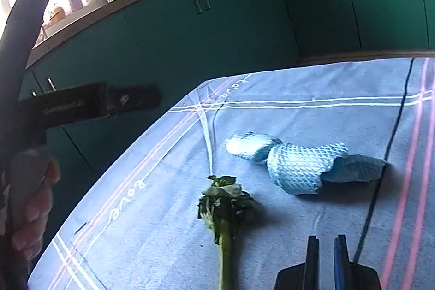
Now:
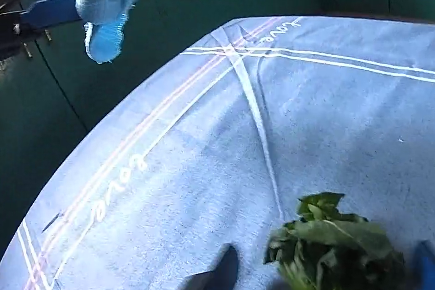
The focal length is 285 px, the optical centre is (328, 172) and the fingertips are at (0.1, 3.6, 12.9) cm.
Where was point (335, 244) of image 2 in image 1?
[220, 195]
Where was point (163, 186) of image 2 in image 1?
[153, 194]
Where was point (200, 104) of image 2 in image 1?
[177, 145]
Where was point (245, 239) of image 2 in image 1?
[193, 212]
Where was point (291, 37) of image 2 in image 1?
[239, 92]
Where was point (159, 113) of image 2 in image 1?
[152, 154]
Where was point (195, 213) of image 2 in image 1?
[170, 205]
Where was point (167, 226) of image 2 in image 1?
[155, 213]
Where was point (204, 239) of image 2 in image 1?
[173, 216]
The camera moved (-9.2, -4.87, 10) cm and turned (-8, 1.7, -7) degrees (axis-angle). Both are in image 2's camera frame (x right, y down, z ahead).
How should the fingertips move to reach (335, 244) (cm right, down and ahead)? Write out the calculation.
In image 1: (220, 195)
Lens distortion: too large to triangulate
Estimated depth ≈ 10.6 cm
Right of the camera = (x - centre x) · depth / focal length = (335 - 328) · 10.6 / 285 = 0.3 cm
Down from the camera = (y - centre y) · depth / focal length = (244 - 172) · 10.6 / 285 = 2.7 cm
From the fingertips = (right, down, depth) - fingertips = (0.3, 2.7, 10.6) - (0.1, 3.6, 12.9) = (0.2, -0.9, -2.3) cm
If I closed now, would that point be between the fingertips? maybe
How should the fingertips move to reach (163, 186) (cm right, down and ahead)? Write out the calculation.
In image 1: (153, 194)
Lens distortion: large, but it mostly cancels out here
Corrected for the turn = (153, 194) rotated by (8, -1.7, 7) degrees = (141, 132)
Disparity in y = 132 - 186 = -54 px
Pixels from centre = 132 - 172 = -40 px
Depth = (focal length · move down - pixels from centre · move ahead) / disparity = (285 · (-4.87) - (-40) · 10) / (-54) = (-1387.95 - (-400)) / (-54) = -987.95 / (-54) = 18.3 cm
Right of the camera ≈ -12.1 cm
Down from the camera ≈ 1.0 cm
From the fingertips = (right, down, depth) - fingertips = (-12.1, 1.0, 18.3) - (0.1, 3.6, 12.9) = (-12.2, -2.6, 5.4) cm
If I closed now, would that point be between the fingertips? no
